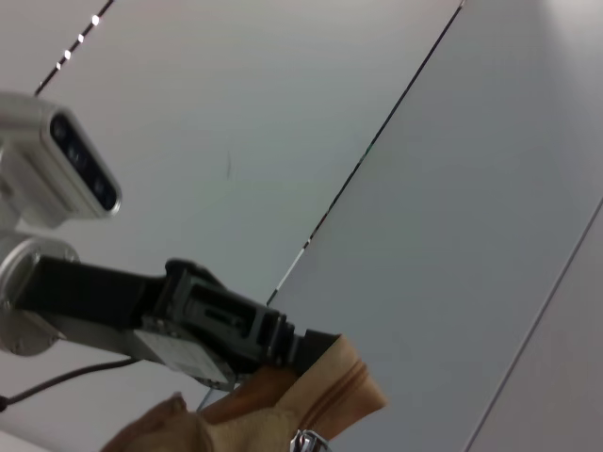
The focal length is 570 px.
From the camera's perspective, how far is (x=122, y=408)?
2.362 feet

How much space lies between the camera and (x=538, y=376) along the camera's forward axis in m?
0.549

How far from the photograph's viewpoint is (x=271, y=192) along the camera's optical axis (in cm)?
80.0

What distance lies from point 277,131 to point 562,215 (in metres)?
0.380

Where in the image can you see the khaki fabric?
[339, 371]

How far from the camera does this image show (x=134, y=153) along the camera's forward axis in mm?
714

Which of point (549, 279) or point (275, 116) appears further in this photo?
point (275, 116)

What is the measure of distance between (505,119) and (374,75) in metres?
0.209

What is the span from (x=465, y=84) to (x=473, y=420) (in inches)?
17.45

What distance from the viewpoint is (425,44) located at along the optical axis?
0.853 m

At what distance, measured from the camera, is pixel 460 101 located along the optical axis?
0.769 m

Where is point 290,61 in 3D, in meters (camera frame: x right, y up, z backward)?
(-0.024, 0.227, -0.785)

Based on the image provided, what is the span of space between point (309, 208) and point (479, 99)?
0.896ft

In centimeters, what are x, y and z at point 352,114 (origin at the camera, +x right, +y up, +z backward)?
(6.5, 16.5, -83.1)

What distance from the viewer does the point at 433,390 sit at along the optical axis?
0.594 metres

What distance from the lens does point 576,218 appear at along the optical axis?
0.607 m
